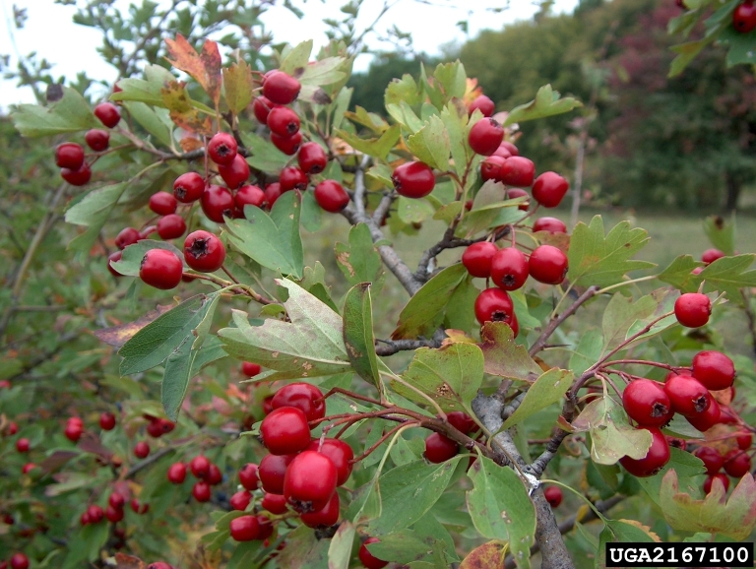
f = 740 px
Prompt: Looking at this photo, what's the depth of the red-tinged leaf at pixel column 198, row 64?
Response: ~189 mm

Prompt: Checking: how far is the green leaf at pixel column 291, row 339 from the ripe red fruit at pixel column 309, row 481?
Response: ~25 mm

Prompt: Am I right that the green leaf at pixel column 291, row 339 is wider than 10 mm?
Response: yes

Prompt: For my lab report, what is the width of the ripe red fruit at pixel column 309, row 481?
Response: ~8 mm

